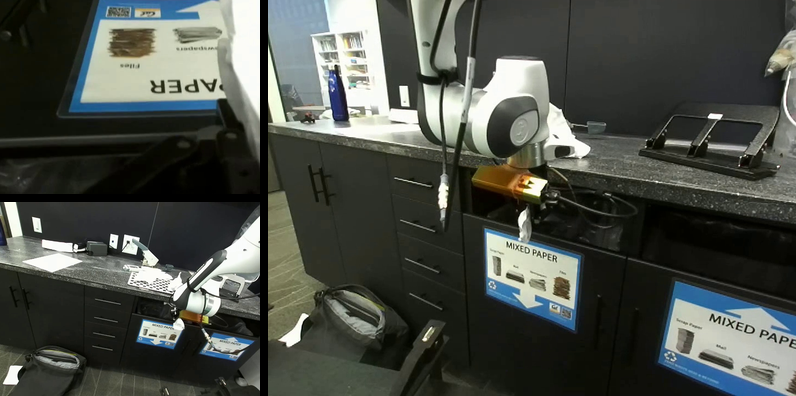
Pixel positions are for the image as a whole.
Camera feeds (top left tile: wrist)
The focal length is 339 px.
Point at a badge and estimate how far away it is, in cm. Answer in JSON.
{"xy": [147, 13], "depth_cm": 39.7}
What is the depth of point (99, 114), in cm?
24.9
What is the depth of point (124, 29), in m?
0.361
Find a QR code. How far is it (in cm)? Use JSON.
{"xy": [118, 11], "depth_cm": 40.0}
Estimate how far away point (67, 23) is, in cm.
36.9
